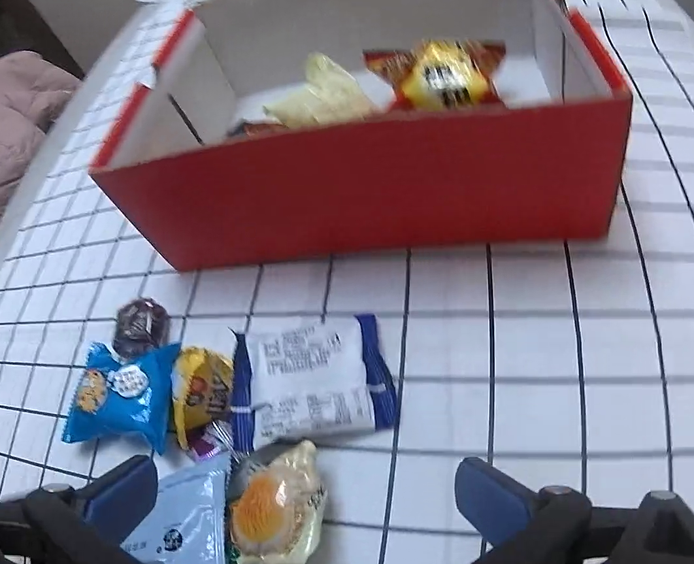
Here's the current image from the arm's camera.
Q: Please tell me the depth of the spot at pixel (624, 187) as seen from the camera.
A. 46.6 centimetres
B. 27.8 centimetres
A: B. 27.8 centimetres
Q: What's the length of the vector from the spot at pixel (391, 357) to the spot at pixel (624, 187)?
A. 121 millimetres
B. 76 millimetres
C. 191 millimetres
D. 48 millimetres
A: C. 191 millimetres
